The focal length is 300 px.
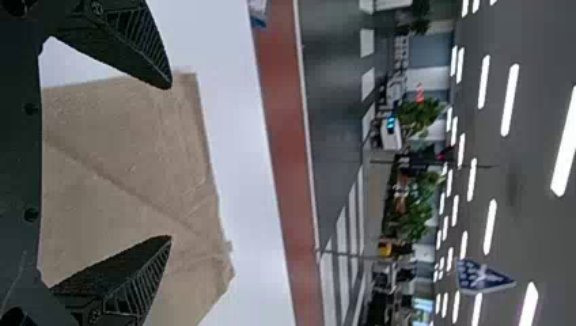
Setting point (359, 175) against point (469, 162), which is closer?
point (359, 175)

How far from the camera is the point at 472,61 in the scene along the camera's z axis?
342.08 inches

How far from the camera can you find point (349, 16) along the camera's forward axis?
195.00 inches

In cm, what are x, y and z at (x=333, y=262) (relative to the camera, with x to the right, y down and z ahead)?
(69.4, 154.8, 449.6)

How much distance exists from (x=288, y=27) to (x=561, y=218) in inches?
147.30

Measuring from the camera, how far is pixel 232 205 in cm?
48.8

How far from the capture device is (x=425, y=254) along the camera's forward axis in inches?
481.01

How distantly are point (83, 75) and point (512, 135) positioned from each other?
6.28 m

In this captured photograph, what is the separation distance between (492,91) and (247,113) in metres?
7.63

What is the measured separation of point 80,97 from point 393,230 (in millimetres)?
11235

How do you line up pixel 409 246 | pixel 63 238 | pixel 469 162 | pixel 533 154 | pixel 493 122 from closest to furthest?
pixel 63 238, pixel 533 154, pixel 493 122, pixel 469 162, pixel 409 246

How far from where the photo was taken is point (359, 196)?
21.005 ft

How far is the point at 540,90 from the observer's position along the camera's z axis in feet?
13.37

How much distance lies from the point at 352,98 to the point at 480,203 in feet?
14.04

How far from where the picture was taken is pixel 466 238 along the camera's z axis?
8.09m

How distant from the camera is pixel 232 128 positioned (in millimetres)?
480

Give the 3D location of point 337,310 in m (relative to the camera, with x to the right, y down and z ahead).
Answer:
(0.809, 2.432, 4.787)

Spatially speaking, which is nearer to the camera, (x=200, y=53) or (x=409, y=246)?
(x=200, y=53)

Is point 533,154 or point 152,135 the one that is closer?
point 152,135

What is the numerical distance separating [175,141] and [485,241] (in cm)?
752.0

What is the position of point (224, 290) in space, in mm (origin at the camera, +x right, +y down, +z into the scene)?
(-99, 201, 458)

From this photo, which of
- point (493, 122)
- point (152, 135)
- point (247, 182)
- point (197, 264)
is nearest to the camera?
point (152, 135)

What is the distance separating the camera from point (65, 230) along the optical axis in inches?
9.69
